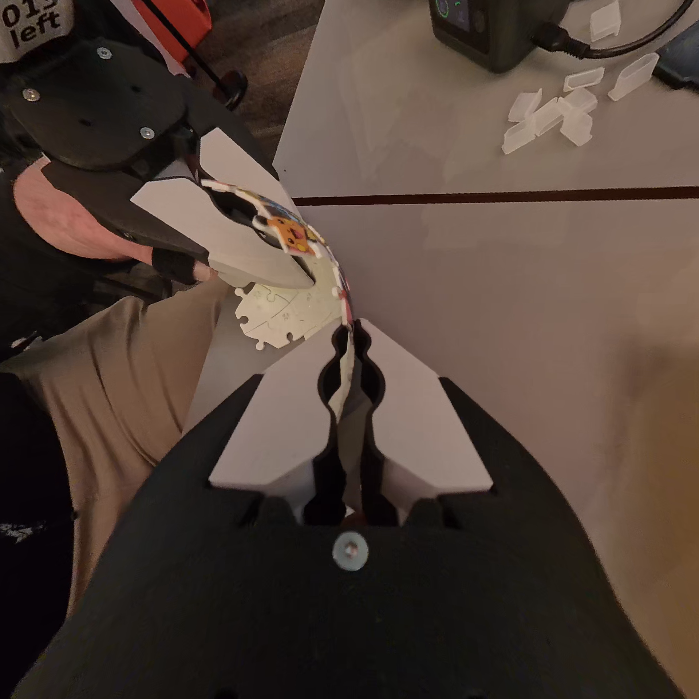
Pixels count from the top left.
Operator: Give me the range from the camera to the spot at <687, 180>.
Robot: roughly 13.3cm
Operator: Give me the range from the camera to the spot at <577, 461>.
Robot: roughly 12.3cm
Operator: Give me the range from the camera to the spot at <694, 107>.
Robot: roughly 13.7cm
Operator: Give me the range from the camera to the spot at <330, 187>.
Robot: roughly 22.8cm
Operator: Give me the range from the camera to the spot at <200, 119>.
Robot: roughly 15.6cm
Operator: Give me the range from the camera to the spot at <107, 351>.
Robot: roughly 35.1cm
